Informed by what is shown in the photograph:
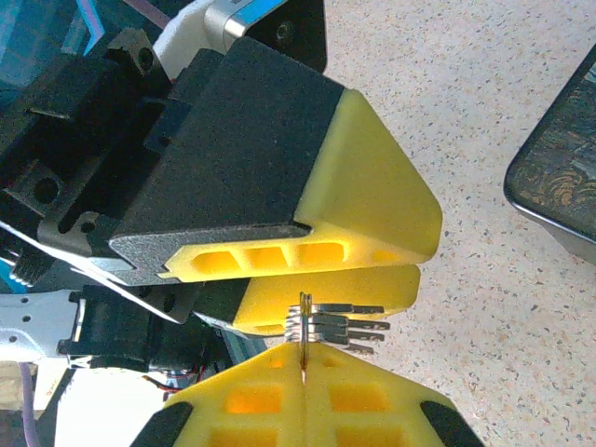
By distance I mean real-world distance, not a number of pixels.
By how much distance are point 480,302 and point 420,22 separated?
26.6cm

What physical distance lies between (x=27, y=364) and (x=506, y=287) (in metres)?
0.396

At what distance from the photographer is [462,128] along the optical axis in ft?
0.900

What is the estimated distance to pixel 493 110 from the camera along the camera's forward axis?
0.260 m

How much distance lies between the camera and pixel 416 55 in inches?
13.08

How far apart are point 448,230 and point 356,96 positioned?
0.675ft

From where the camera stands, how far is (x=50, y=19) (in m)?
0.476

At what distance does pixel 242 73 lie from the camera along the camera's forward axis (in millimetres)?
84

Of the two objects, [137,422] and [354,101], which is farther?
[137,422]

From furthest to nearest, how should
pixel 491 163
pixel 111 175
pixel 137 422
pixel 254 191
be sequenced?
1. pixel 137 422
2. pixel 491 163
3. pixel 111 175
4. pixel 254 191

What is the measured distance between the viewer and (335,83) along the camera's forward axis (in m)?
0.080

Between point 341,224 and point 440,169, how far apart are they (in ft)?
0.778

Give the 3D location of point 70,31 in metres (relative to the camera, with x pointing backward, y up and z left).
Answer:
(-0.489, 0.266, 0.311)

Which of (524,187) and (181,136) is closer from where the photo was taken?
(181,136)

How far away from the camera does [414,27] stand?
345 millimetres

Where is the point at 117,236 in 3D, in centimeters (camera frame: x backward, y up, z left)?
(-6.7, -0.2, 3.3)

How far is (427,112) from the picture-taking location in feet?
0.996
